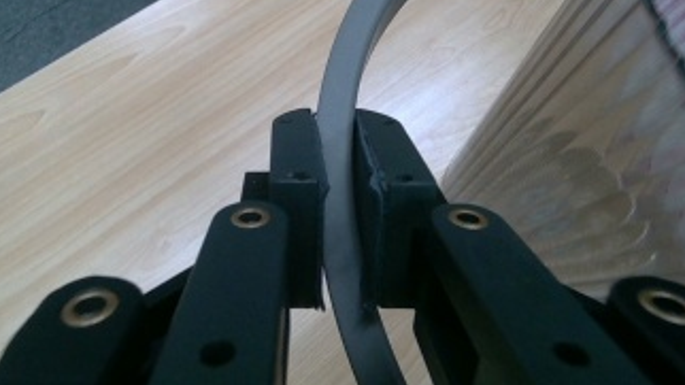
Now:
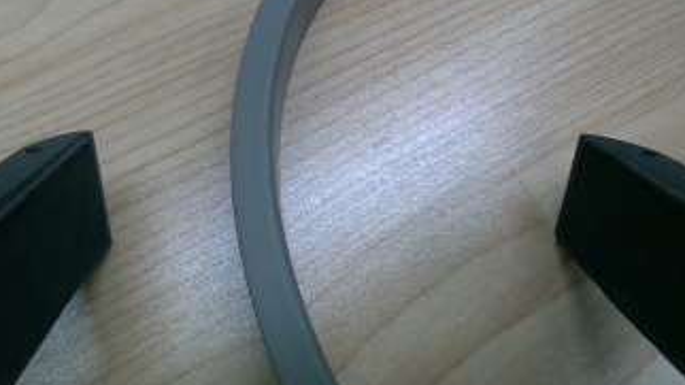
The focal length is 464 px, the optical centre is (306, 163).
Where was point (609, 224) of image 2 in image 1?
on the gripper
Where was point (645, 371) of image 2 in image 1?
out of view
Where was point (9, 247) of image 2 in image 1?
on the gripper
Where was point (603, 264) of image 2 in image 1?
on the gripper
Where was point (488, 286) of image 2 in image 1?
out of view
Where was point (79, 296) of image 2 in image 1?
out of view
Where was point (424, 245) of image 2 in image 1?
out of view
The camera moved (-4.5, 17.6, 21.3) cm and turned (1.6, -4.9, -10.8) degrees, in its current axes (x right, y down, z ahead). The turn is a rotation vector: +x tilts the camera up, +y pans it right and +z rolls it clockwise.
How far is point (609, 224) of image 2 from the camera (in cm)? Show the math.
Same point in image 1: it moves with the camera, so can't triangulate
Depth ≈ 7.6 cm
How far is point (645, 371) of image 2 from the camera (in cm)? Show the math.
Same point in image 1: out of view, so can't triangulate
Depth ≈ 8.8 cm
